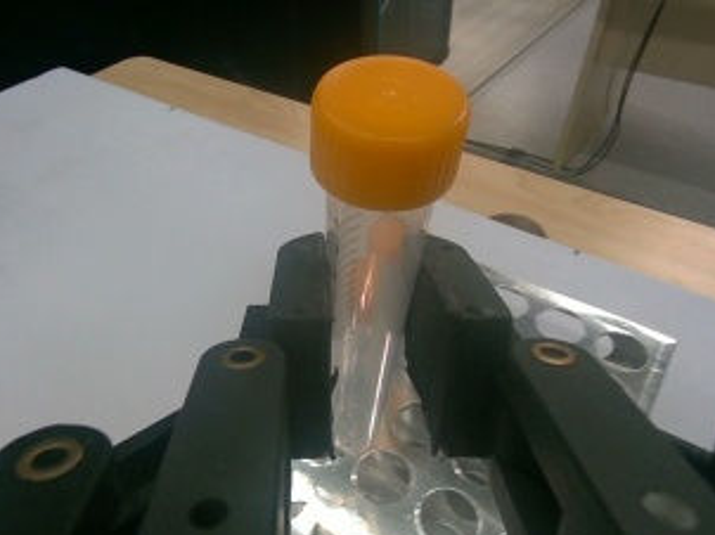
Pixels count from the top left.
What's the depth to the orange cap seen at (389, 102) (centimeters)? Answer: 5.8
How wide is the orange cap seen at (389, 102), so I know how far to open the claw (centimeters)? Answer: 1.7
